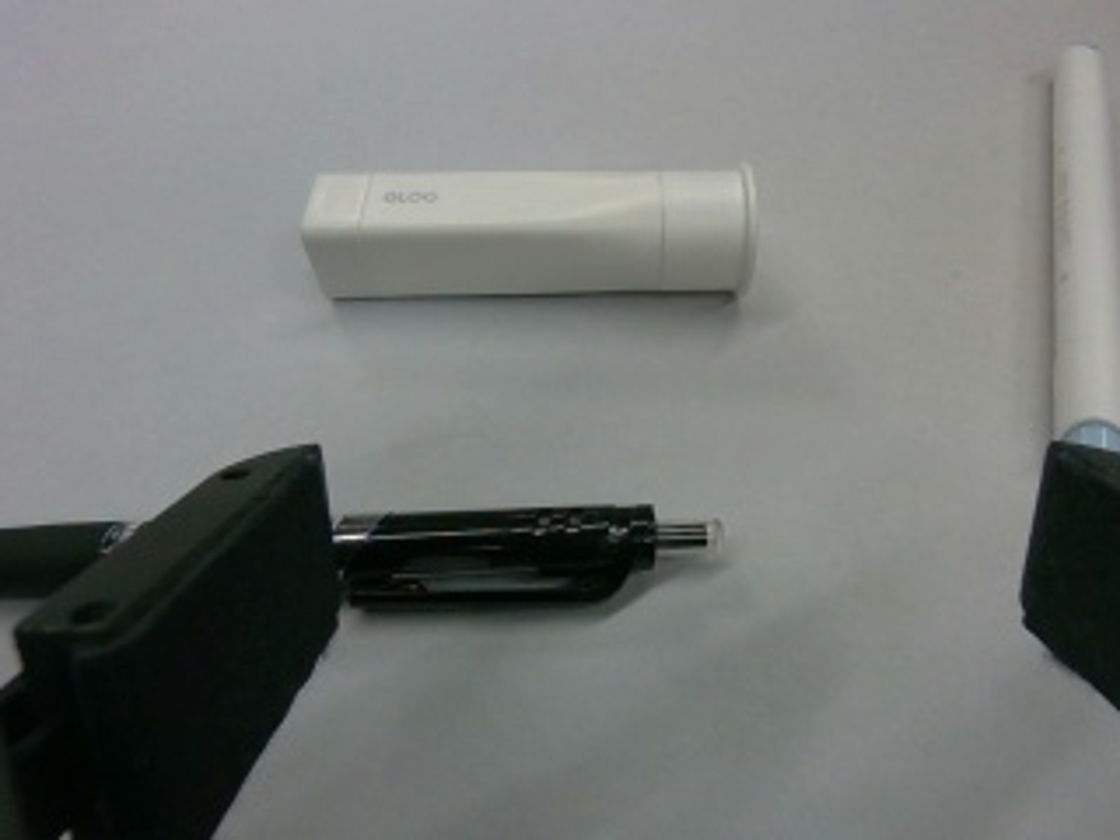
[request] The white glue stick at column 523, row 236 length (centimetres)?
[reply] That's around 8.9 cm.
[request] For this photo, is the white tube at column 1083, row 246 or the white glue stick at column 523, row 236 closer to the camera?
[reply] I'd say the white glue stick.
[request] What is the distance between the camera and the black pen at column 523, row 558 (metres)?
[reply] 0.122 m, roughly.
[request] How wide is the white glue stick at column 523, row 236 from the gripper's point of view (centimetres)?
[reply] Roughly 2.4 cm.
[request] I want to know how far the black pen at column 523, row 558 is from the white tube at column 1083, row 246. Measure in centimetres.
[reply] It's about 14.7 cm.
